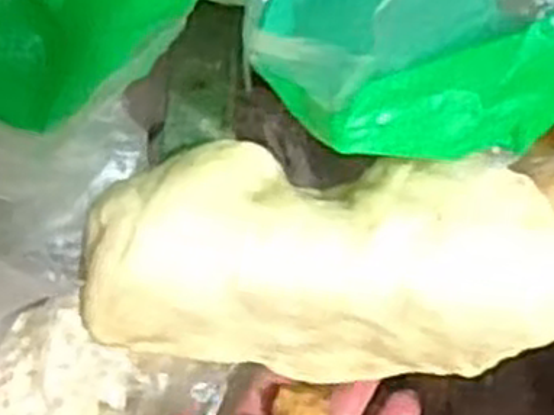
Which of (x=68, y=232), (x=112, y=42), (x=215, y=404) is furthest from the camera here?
(x=215, y=404)

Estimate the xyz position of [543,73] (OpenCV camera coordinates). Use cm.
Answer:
(6.2, -3.1, 25.3)

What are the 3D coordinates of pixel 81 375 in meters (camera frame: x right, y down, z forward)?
(-0.103, 0.088, 0.547)

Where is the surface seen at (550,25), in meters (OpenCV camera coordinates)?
(0.063, -0.042, 0.252)

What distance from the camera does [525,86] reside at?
0.251 metres

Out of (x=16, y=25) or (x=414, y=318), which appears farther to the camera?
(x=414, y=318)

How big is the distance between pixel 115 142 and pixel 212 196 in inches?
1.11

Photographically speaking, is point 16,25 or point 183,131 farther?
point 183,131

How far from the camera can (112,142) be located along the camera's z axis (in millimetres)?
262

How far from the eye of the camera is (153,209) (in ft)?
0.844

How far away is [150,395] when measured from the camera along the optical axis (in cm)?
54.4

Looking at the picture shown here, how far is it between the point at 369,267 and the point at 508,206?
0.126 ft

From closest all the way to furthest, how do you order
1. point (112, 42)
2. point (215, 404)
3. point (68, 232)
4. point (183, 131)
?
point (112, 42) → point (68, 232) → point (183, 131) → point (215, 404)

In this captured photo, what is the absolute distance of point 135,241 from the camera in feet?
0.836

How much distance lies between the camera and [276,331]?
0.910 feet

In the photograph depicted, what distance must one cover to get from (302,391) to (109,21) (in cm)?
29.9

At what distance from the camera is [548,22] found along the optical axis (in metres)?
0.252

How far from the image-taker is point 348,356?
29.4cm

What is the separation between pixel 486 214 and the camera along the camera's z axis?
0.270 m

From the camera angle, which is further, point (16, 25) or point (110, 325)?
point (110, 325)

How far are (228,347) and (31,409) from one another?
0.937ft

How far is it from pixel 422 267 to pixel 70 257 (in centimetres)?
8.9

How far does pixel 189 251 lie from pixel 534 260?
0.086 metres
